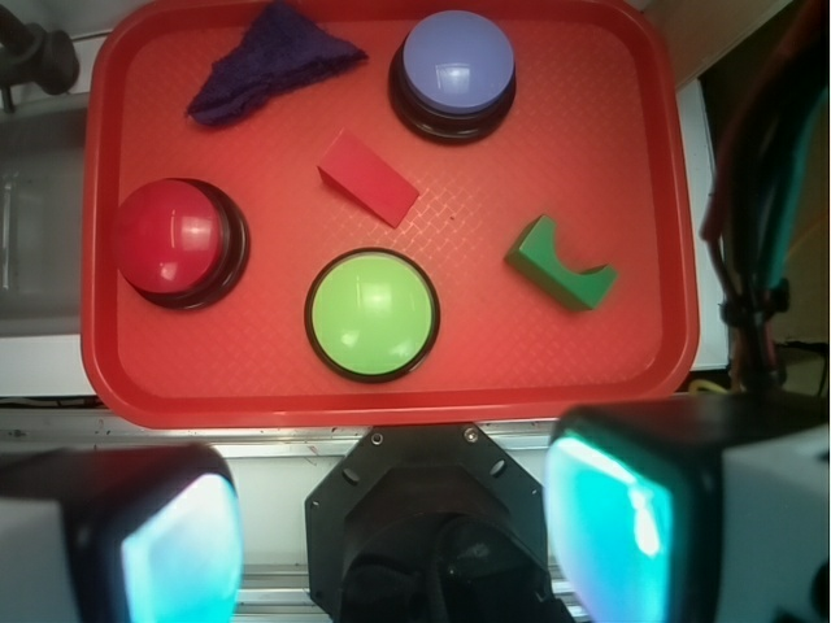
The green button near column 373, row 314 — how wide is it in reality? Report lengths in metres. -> 0.08
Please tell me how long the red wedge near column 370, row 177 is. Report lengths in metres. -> 0.06
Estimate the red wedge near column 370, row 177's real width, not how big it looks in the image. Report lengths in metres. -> 0.03
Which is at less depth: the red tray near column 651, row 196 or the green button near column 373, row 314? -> green button
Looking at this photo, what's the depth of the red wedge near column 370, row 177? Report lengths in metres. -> 0.27
